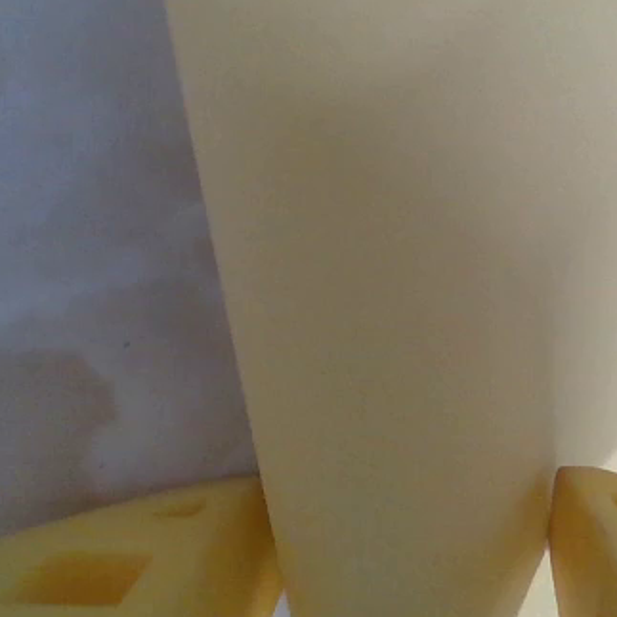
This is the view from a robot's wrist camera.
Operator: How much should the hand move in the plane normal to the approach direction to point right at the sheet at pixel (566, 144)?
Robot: Right: 1.8 cm and up: 4.3 cm
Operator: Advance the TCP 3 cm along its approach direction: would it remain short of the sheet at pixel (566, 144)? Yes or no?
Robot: No
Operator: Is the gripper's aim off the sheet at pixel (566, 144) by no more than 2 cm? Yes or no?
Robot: No
